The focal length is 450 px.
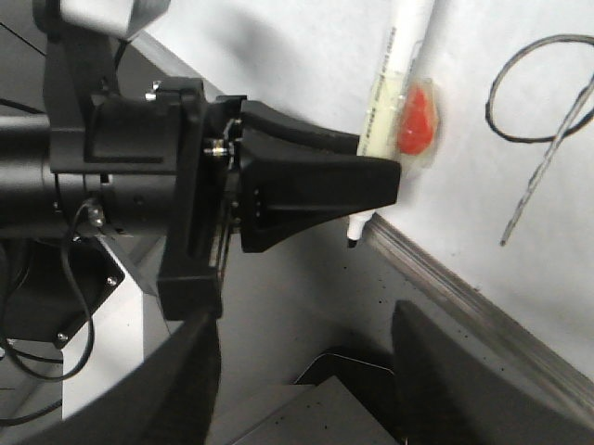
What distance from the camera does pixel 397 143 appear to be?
0.209m

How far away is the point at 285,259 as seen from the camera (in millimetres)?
1105

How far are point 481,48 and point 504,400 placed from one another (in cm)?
14.9

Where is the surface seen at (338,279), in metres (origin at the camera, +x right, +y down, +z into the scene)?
(0.088, 0.156, 1.059)

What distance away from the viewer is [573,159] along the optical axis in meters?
0.168

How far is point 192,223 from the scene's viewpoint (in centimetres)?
15.7

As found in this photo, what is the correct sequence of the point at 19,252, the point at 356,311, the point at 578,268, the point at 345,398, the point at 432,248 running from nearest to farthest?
the point at 578,268
the point at 432,248
the point at 19,252
the point at 345,398
the point at 356,311

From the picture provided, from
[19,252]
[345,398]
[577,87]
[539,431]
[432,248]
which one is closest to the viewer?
[539,431]

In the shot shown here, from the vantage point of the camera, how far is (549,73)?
0.164 meters

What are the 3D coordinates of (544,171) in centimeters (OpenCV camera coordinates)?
(9.4, -1.6, 17.7)

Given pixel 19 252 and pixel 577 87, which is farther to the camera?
pixel 19 252

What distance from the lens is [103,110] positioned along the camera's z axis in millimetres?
188

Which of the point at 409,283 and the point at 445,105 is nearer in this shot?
the point at 445,105

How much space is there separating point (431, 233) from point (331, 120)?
8.3cm

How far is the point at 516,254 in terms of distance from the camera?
0.647 ft

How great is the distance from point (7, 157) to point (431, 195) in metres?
0.184

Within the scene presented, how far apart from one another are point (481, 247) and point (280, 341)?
0.914 metres

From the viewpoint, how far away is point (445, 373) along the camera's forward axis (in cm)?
7.9

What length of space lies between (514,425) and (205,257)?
0.115 metres

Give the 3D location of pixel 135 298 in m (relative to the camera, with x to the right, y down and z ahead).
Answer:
(-0.159, 0.082, 0.441)

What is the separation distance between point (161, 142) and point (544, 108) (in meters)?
0.146

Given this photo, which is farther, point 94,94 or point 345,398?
point 345,398

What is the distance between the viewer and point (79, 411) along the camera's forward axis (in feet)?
0.236
